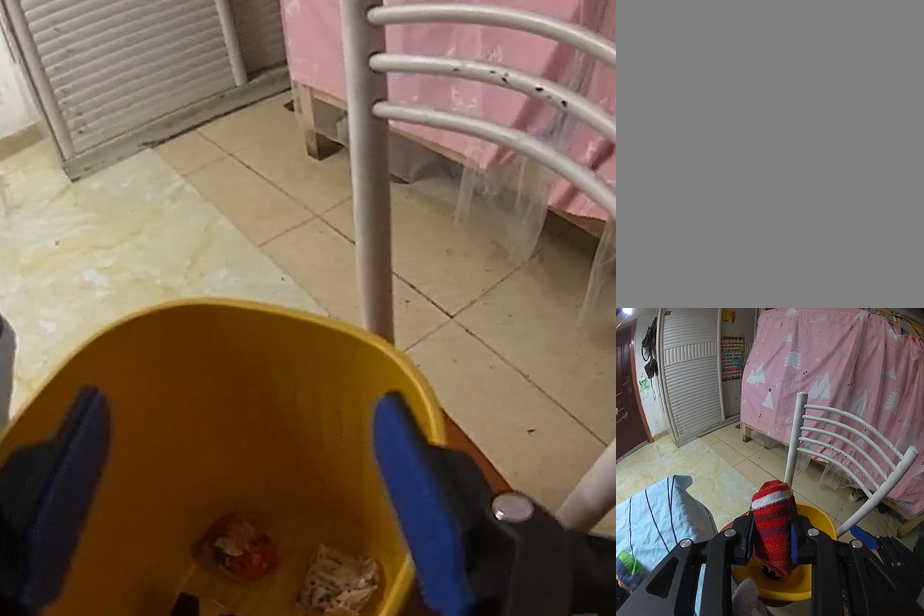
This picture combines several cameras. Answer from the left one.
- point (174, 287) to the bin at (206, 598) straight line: 1.03 metres
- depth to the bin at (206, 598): 0.36 metres
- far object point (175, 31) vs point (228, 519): point (175, 31)
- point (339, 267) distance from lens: 1.29 metres
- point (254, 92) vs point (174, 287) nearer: point (174, 287)
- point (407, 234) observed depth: 1.33 metres
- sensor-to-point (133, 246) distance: 1.47 metres
